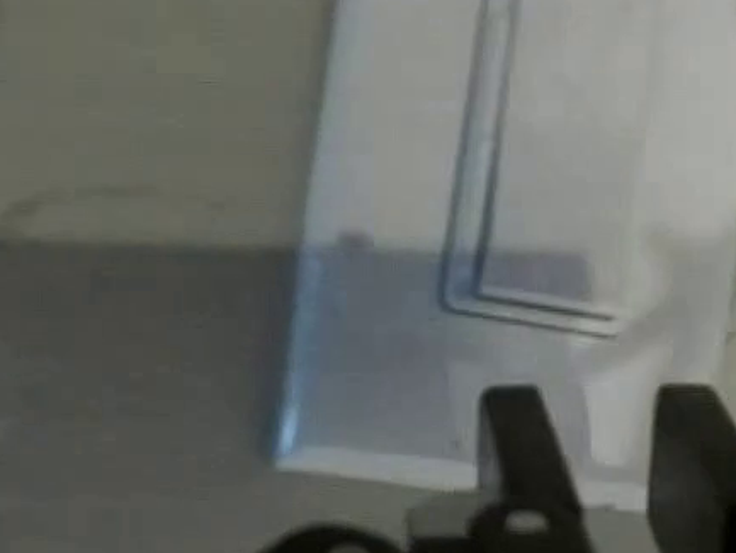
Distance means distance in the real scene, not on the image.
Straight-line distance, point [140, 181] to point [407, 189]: 4.1 centimeters.
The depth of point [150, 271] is 18.7 centimeters.
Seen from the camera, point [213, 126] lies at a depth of 19.0 centimeters.
